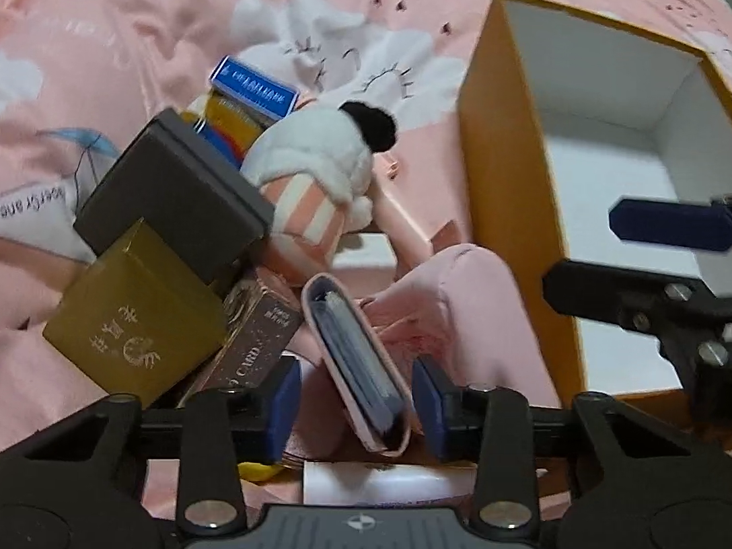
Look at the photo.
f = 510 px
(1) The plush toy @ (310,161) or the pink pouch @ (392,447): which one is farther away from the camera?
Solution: plush toy
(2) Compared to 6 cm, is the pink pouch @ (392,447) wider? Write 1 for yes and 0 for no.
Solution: 0
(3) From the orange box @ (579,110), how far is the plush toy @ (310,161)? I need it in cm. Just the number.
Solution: 28.5
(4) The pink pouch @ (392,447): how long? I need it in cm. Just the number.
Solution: 8.1
